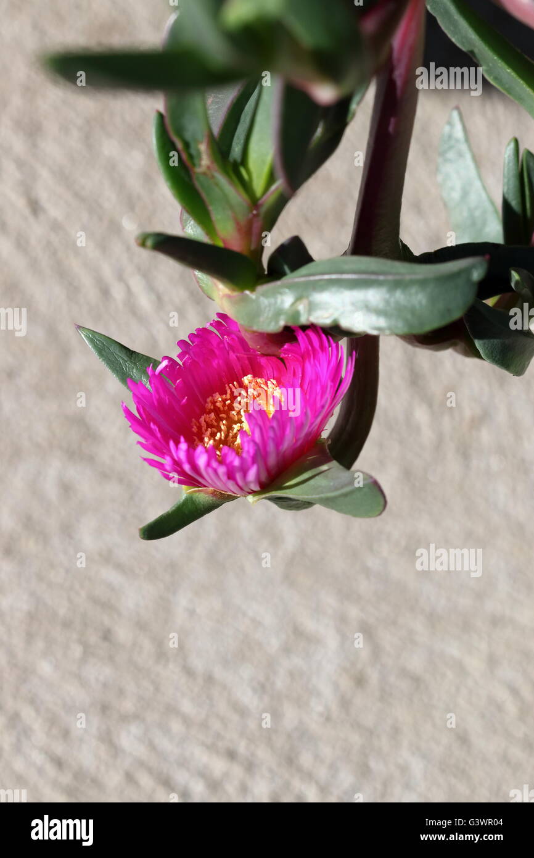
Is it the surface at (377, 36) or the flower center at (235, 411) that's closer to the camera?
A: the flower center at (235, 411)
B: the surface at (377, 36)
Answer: B
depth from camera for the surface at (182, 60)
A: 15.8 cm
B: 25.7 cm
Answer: A
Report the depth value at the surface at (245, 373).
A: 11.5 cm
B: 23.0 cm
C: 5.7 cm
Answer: B
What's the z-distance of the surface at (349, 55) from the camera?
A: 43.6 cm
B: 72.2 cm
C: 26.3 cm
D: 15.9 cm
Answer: D
